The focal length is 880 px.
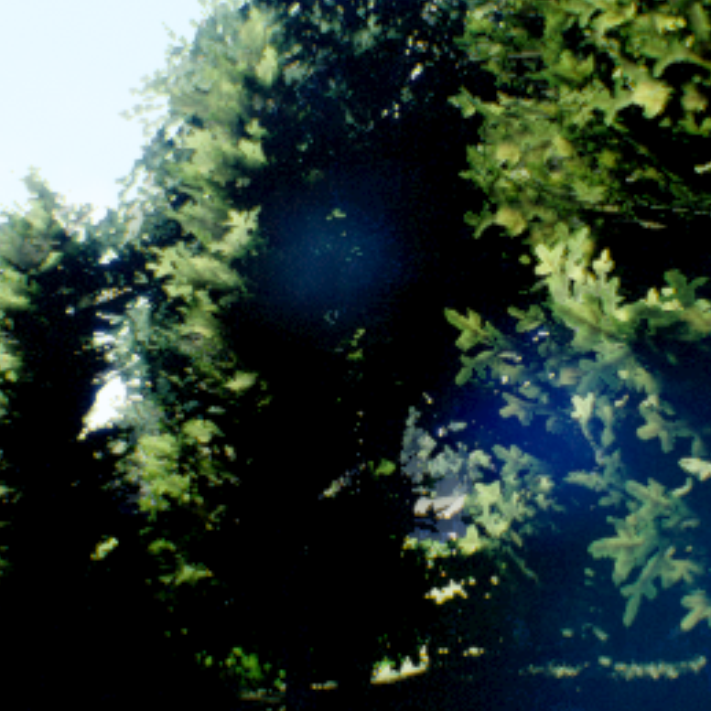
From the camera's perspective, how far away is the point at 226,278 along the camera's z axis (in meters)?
20.4

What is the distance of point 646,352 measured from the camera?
12.4m

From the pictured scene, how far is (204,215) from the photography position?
2275 cm

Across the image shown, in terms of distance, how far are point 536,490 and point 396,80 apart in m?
25.2

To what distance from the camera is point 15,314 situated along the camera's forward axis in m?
19.5

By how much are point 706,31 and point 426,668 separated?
17.5 meters

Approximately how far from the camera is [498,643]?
77.0 feet

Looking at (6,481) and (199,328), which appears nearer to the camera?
(6,481)

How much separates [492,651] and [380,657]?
4186 mm

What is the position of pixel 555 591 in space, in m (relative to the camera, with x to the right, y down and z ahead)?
(3.91, 4.52, 16.78)

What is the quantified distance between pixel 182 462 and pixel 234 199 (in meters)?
6.23

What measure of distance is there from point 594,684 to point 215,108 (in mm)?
16002

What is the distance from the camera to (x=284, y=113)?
74.2 ft

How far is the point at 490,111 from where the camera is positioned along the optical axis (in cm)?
1879

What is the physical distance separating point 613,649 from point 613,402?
4.04m

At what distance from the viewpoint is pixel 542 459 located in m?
16.1

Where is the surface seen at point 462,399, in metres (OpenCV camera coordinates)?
(2.30, 0.89, 18.30)

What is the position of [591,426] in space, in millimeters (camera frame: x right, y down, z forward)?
(3894, 1147, 14099)

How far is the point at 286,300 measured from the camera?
21368 millimetres
